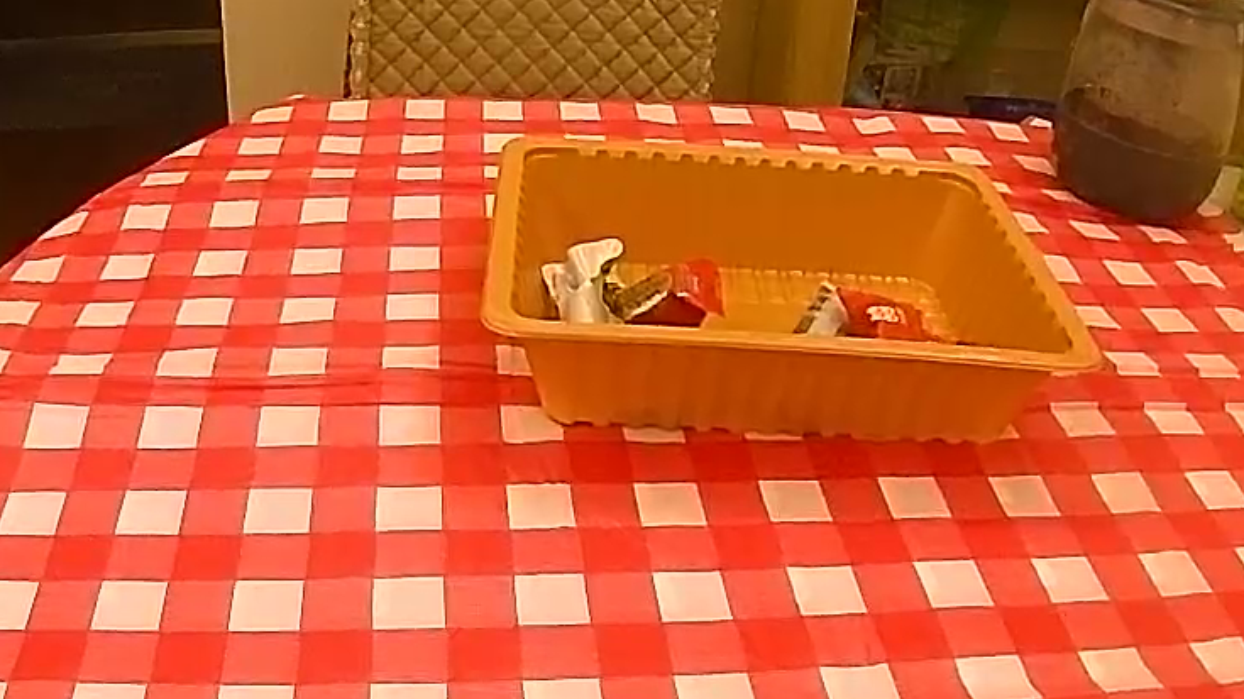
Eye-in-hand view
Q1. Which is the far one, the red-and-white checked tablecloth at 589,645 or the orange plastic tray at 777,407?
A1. the orange plastic tray

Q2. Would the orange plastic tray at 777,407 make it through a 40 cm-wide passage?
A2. yes

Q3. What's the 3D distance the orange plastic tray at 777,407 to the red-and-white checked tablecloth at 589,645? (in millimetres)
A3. 158 mm

